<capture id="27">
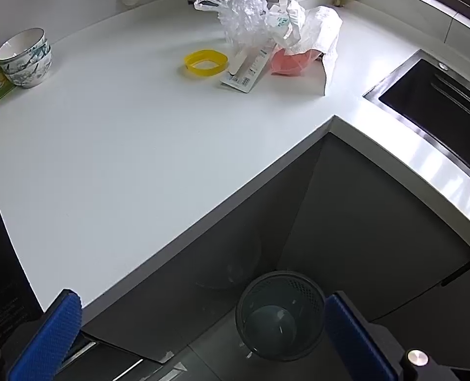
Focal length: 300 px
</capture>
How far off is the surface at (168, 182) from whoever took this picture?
14.4 inches
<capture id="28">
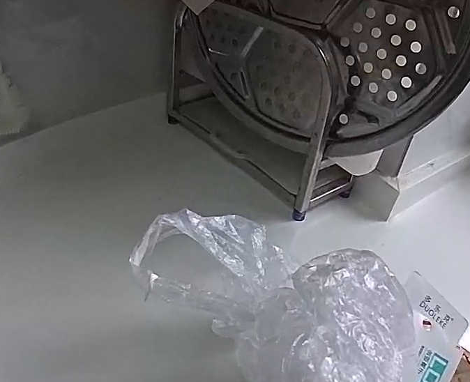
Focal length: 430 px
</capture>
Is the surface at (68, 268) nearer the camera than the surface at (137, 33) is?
Yes
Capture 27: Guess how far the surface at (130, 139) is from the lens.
16.1 inches
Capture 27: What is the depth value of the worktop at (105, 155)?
15.5 inches
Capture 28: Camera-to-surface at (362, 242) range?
15.2 inches
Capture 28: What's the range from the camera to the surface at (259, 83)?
15.6 inches
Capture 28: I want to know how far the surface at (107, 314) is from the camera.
11.5 inches
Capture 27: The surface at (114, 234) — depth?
12.6 inches
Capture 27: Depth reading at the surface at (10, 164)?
15.0 inches
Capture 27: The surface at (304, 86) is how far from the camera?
19.8 inches
